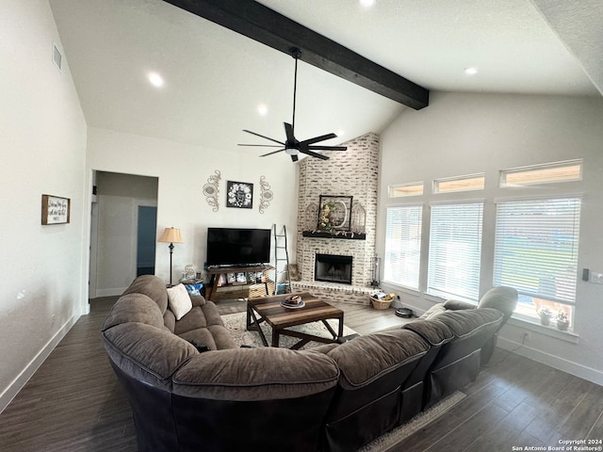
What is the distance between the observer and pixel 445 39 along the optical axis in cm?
263

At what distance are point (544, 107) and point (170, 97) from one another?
5142 millimetres

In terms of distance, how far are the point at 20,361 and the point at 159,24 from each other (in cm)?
369

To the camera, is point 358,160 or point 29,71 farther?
point 358,160

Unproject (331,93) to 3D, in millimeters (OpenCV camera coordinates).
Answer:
(498, -2221, 4207)

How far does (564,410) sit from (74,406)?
14.2 ft

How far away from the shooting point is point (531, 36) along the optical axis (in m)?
2.27

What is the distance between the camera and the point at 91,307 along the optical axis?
443 centimetres

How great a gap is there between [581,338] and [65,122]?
6.70 m

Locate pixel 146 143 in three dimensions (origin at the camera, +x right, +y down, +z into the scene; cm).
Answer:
(-287, -152, 464)

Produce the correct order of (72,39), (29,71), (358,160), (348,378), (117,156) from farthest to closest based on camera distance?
(358,160), (117,156), (72,39), (29,71), (348,378)

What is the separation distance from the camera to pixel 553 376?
9.27 feet

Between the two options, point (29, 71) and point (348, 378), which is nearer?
point (348, 378)

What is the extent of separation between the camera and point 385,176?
541 cm

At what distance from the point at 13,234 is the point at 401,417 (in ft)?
11.6

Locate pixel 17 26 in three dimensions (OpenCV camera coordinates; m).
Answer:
(-2.39, -1.68, 2.11)

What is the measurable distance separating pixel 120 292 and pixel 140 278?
9.72 ft

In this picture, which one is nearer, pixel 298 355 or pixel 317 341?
pixel 298 355

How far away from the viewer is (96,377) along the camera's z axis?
99.6 inches

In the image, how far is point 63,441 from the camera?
1780 millimetres

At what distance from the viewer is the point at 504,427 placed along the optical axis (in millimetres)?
2045

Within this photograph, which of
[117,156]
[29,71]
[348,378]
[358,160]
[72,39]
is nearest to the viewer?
[348,378]

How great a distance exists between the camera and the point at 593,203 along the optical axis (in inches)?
109
